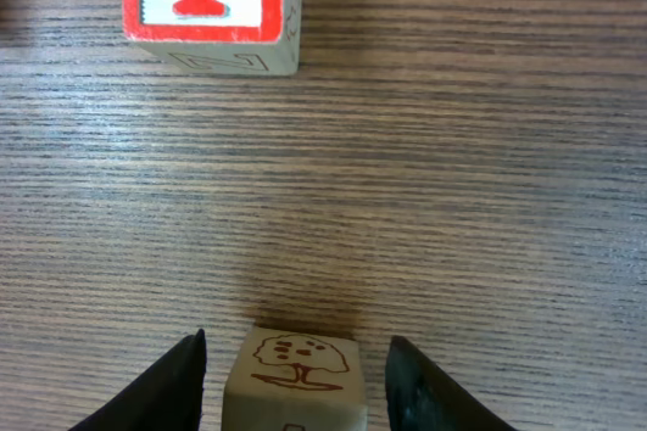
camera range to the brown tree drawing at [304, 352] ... 99 mm
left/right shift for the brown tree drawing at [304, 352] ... 2 mm to the right
